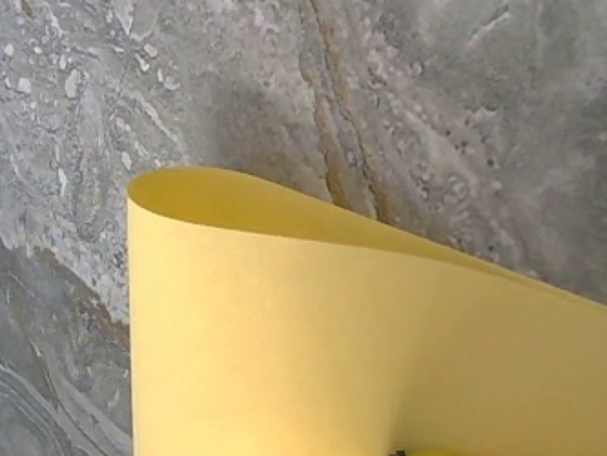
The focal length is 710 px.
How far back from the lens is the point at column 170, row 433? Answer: Looks like 12.1 cm.
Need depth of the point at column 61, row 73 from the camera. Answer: 13.0 cm or so.
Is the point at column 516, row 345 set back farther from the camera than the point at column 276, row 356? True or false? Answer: false
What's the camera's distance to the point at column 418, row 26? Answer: 7.9 cm from the camera.
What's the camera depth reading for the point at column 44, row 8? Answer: Approximately 12.9 cm.
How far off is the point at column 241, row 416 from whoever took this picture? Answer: 10.8 cm, roughly.
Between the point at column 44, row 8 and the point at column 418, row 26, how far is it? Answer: My estimate is 7.7 cm.
